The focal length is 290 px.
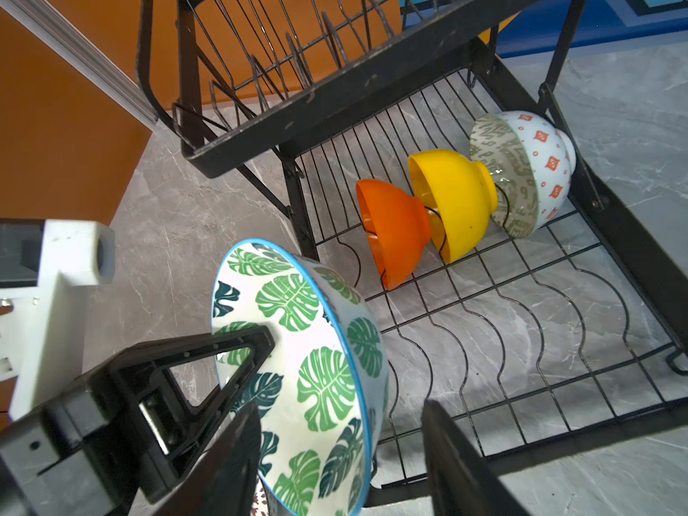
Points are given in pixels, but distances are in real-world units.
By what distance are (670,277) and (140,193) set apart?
0.769 metres

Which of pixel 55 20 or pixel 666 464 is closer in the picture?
pixel 666 464

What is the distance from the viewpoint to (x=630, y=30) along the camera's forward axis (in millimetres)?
368

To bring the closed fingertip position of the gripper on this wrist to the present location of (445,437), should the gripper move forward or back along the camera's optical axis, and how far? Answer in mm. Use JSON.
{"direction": "back", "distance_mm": 19}

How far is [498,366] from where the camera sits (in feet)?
0.947

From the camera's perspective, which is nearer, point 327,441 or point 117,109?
point 327,441

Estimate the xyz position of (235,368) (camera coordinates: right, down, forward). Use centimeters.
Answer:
(-7.2, 6.8, 19.3)

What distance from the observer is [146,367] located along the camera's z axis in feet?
0.481

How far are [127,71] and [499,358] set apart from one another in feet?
2.726

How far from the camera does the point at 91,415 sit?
0.116m

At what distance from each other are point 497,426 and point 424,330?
0.103 m

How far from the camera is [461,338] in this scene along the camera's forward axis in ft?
1.008

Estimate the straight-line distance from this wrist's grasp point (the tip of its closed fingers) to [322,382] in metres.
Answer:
0.093

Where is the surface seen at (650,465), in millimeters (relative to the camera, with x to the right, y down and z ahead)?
(245, 155, 236)

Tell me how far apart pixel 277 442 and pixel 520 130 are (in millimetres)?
279

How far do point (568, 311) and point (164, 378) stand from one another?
0.340m

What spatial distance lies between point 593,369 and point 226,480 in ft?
1.060

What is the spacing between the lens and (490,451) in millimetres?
270

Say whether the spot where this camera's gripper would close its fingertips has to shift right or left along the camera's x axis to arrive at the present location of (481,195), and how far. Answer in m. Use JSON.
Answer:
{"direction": "right", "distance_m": 0.120}

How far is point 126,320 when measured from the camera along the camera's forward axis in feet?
1.580

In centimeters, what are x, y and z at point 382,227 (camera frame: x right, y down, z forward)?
(3.4, -2.5, 25.2)

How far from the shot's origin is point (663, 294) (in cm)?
23.3

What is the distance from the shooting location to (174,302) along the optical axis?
460mm

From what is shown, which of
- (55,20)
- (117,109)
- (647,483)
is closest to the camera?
(647,483)

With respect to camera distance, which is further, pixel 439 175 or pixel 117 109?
pixel 117 109

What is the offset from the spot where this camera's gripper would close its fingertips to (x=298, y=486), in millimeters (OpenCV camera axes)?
(-25, 70, 68)

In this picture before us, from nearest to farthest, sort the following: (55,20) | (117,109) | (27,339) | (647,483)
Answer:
(27,339), (647,483), (55,20), (117,109)
